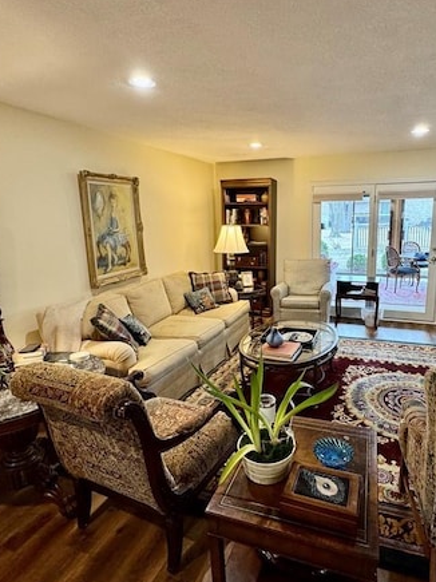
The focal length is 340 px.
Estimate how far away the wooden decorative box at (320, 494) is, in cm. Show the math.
Endpoints: (281, 492), (362, 512)
Actual span ≈ 28.2 cm
Span in the image = √((362 − 281)² + (512 − 492)²) = 83 px
Depth = focal length × actual span ÷ span in the image = 340 × 28.2 ÷ 83 = 115.5 cm
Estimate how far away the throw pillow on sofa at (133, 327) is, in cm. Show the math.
Endpoints: (125, 314), (147, 343)
Actual span ≈ 31.2 cm
Span in the image = √((147 − 125)² + (343 − 314)²) = 36 px
Depth = focal length × actual span ÷ span in the image = 340 × 31.2 ÷ 36 = 294.7 cm
